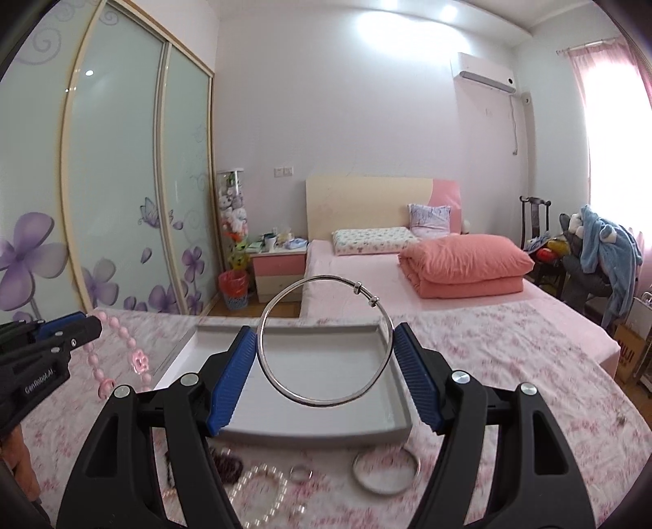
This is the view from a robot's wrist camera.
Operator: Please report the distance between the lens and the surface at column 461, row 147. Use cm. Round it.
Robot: 210
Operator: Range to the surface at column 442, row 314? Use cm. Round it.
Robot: 47
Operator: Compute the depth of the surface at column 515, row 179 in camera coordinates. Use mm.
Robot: 2191
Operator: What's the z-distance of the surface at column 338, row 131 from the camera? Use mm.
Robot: 2070
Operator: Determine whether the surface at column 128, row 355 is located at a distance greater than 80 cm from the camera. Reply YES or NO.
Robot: NO.
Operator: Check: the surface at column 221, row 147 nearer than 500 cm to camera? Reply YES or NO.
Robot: YES.
